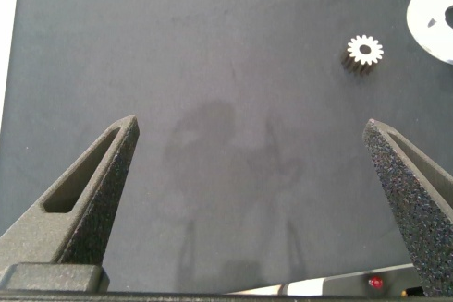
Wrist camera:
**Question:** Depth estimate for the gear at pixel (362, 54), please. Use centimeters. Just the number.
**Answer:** 37.0

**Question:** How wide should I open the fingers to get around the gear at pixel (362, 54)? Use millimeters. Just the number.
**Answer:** 39

